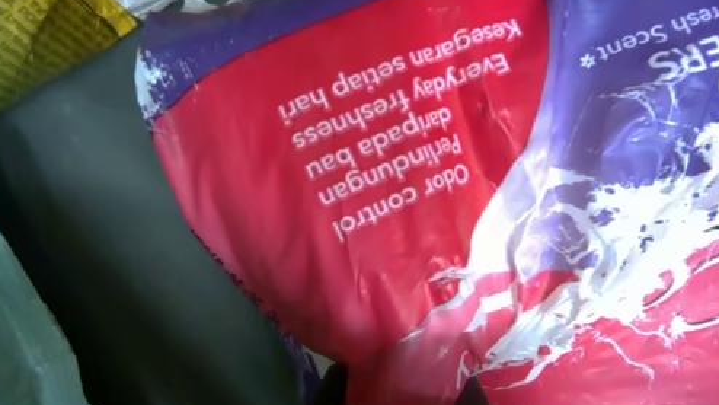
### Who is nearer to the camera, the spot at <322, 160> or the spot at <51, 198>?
The spot at <322, 160>.

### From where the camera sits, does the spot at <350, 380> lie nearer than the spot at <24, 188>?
Yes.

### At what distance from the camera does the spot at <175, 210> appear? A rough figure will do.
12 centimetres.

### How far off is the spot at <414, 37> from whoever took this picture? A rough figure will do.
8 centimetres.

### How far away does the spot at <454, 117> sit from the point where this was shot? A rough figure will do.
8 centimetres.

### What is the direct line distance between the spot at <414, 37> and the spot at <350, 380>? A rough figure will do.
6 centimetres.

